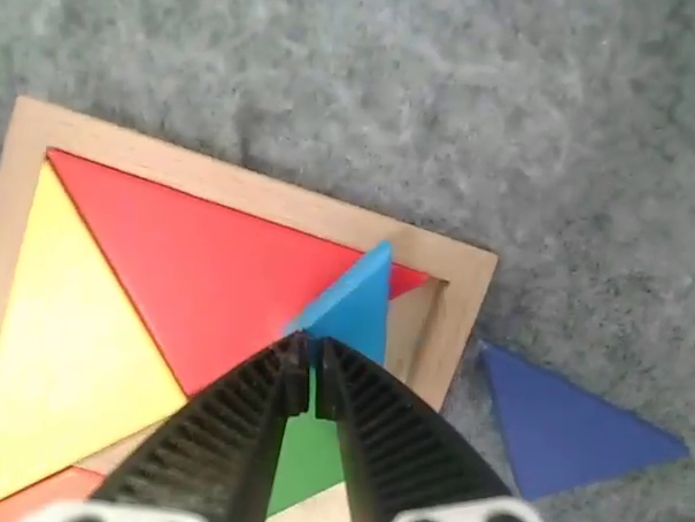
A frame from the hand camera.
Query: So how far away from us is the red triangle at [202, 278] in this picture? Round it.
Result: 13cm.
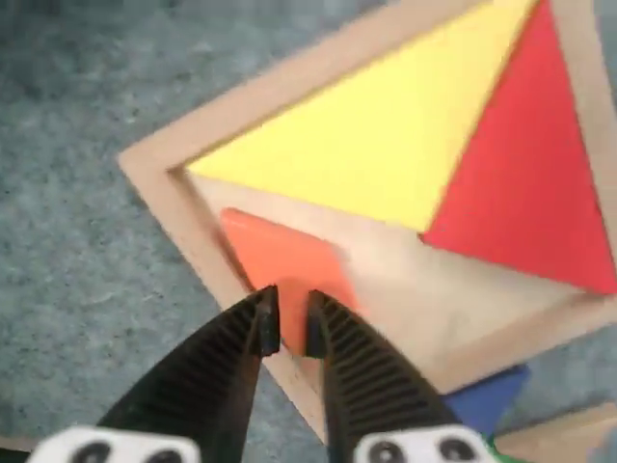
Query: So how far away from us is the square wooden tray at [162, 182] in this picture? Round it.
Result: 12cm.
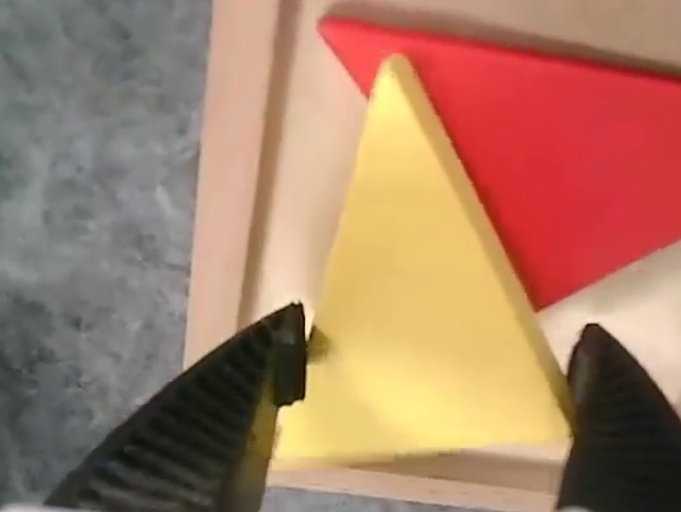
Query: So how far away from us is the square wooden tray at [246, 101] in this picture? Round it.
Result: 10cm.
